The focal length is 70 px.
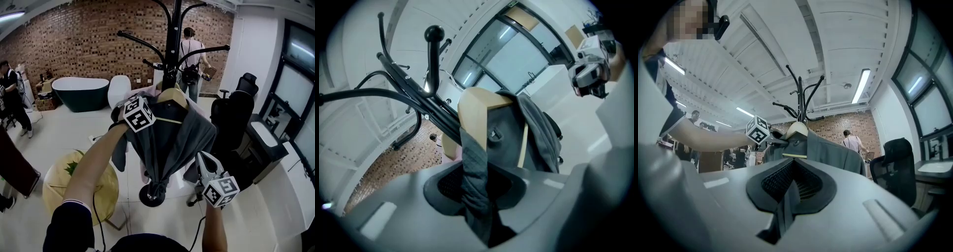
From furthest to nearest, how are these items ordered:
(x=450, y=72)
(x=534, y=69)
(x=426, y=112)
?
(x=450, y=72) > (x=534, y=69) > (x=426, y=112)

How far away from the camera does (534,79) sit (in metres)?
1.611

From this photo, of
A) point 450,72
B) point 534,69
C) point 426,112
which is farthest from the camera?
point 450,72

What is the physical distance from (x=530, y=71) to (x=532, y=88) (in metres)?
0.568

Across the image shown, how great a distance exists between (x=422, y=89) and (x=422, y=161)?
2.416 metres

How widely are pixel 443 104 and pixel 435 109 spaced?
2.4 centimetres

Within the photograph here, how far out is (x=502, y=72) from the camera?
1.881m

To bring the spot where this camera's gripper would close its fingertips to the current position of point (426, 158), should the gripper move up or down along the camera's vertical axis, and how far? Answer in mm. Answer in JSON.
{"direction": "down", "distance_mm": 935}

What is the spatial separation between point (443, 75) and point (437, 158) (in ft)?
8.788

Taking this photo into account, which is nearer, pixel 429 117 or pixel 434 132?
pixel 429 117

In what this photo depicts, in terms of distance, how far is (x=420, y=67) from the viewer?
128.3cm

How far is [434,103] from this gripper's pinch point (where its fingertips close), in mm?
134

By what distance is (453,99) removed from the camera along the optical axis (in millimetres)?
2549

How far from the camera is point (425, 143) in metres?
2.075

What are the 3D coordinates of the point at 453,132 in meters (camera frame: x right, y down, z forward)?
(-0.039, 0.015, 0.142)

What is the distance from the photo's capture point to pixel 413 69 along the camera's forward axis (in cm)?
118.0

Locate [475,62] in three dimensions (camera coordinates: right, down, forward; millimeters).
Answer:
(36, -1985, 1922)

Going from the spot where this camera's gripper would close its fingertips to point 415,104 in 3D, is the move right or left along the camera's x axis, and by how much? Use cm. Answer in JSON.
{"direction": "left", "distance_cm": 12.6}

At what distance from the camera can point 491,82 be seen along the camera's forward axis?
2.133 meters

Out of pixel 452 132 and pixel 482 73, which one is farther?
pixel 482 73

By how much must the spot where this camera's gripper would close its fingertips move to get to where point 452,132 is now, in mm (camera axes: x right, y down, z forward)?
(-50, -39, 32)

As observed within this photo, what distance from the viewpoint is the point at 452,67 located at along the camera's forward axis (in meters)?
2.024

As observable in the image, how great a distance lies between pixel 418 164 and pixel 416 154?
31.7cm

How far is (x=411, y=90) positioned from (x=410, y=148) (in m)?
2.474

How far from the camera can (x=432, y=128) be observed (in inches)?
99.19

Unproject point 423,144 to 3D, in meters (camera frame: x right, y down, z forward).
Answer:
(-1.567, 0.630, 2.039)
